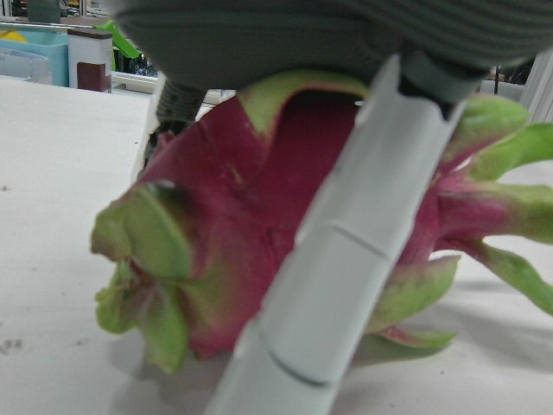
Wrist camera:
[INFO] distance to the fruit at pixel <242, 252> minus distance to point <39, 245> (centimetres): -9.6
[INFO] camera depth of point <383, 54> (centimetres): 7.9
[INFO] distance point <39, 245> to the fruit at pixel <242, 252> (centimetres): 14.6
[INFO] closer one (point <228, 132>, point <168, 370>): point <228, 132>
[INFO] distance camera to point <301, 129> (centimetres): 10.1
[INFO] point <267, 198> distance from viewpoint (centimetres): 10.1
